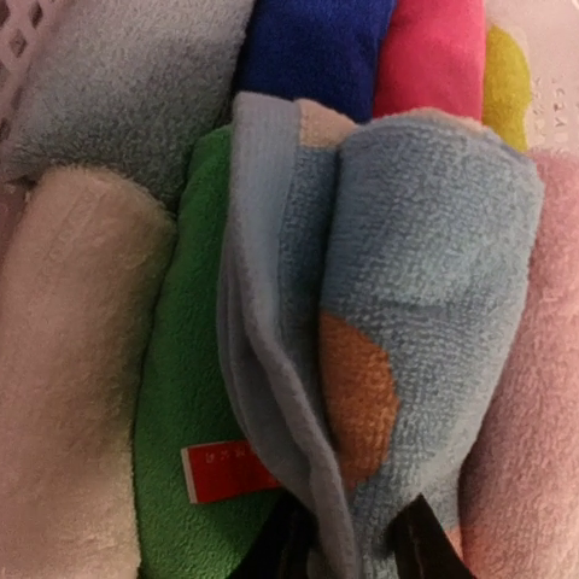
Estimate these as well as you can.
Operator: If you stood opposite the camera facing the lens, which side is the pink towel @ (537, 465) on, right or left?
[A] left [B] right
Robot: [A] left
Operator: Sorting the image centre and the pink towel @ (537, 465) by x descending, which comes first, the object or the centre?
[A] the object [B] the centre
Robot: [A] the object
